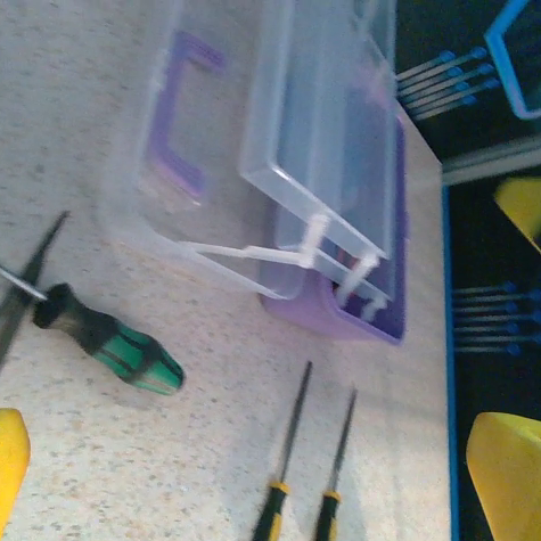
Would packing the green-handled screwdriver at <132, 353> away shrink the tally of items left of the gripper in the camera's view?

yes

Measuring how far the green-handled screwdriver at <132, 353> is from the yellow-black screwdriver at <271, 506>, with the tape's end hooked on the green-handled screwdriver at <132, 353>, which way does the tape run across the photo: left or right?

right

Counting pixel rows from the top of the image, which of the yellow-black screwdriver at <271, 506> or the green-handled screwdriver at <132, 353> has the lower row index?

the green-handled screwdriver

